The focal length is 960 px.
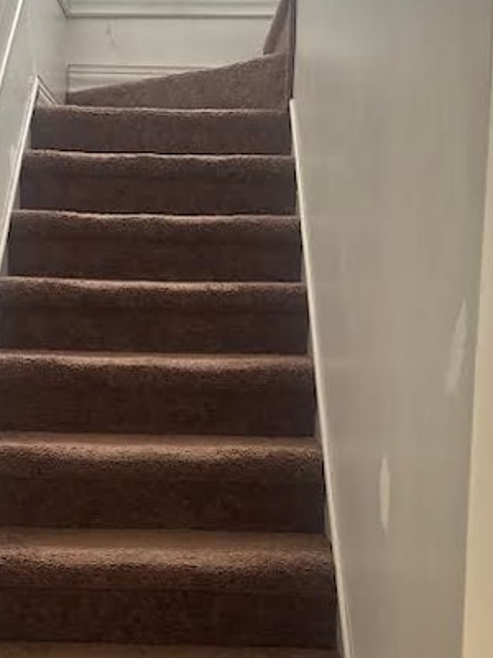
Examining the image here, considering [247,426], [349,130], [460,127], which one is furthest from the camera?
[247,426]

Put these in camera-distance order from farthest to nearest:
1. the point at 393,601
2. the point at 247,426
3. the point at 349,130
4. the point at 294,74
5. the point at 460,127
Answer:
the point at 294,74 > the point at 247,426 > the point at 349,130 > the point at 393,601 > the point at 460,127

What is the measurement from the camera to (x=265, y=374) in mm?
2438

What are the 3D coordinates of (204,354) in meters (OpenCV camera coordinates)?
(-0.12, 0.07, 2.64)

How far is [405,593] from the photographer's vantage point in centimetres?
139

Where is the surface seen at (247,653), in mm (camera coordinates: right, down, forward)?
(1, 683, 1983)

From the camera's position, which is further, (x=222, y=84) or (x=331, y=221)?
(x=222, y=84)

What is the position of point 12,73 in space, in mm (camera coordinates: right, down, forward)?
(-692, -751, 2810)

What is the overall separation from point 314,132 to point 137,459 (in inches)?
41.5

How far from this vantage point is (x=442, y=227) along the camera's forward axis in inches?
48.9

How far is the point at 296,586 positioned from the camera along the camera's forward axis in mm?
2010

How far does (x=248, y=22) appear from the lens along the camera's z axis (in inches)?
173

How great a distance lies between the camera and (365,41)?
74.2 inches

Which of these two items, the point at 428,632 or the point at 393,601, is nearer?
the point at 428,632

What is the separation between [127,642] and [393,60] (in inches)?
50.0

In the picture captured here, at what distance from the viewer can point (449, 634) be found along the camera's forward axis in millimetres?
1141

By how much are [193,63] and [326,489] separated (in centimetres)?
269

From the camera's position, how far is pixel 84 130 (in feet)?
10.8

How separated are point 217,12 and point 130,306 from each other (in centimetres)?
221

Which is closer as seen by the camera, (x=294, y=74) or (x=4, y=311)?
(x=4, y=311)

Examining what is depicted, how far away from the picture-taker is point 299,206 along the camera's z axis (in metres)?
2.89

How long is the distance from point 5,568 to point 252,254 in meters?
1.25

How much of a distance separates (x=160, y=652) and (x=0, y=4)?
175cm
